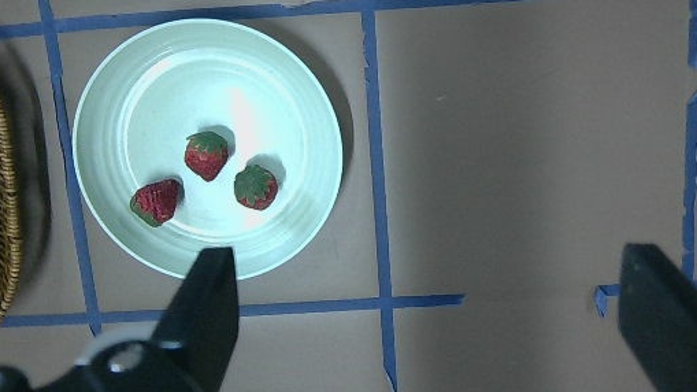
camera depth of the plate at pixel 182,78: 48.2 centimetres.
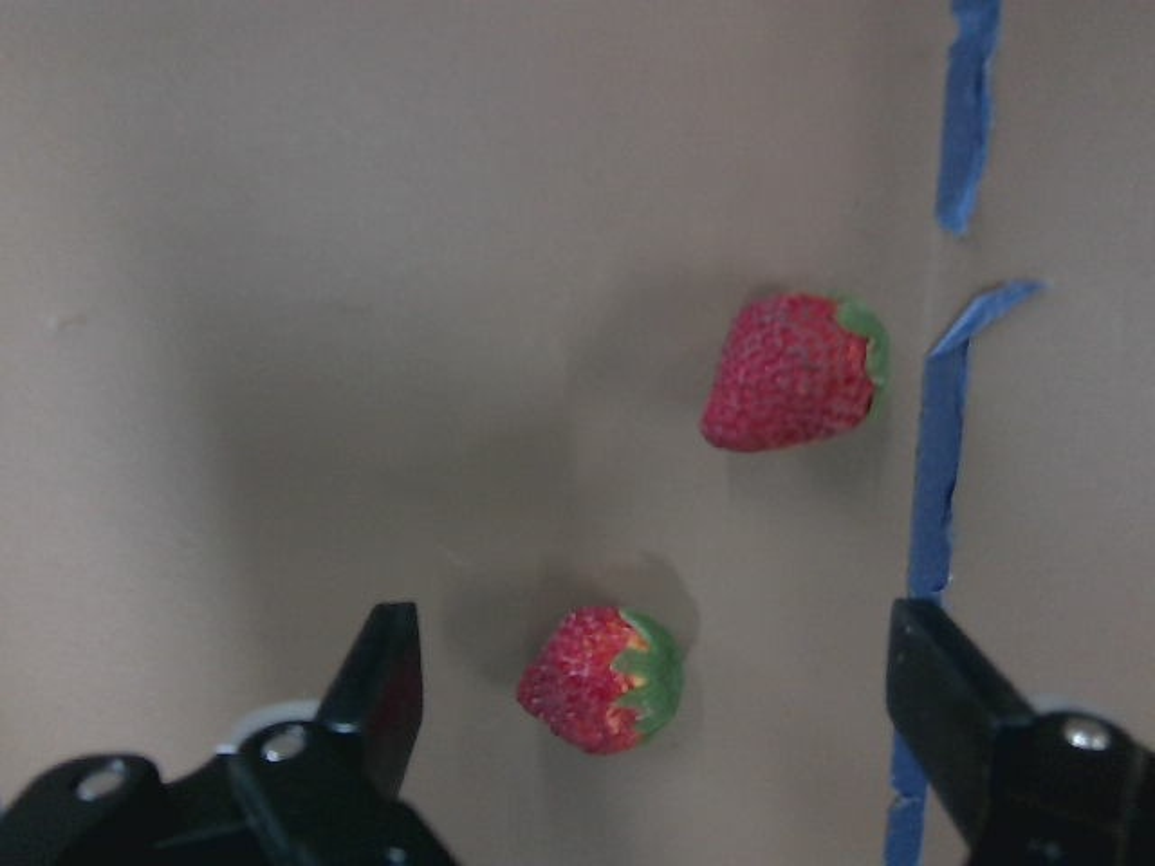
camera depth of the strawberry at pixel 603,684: 17.8 centimetres.
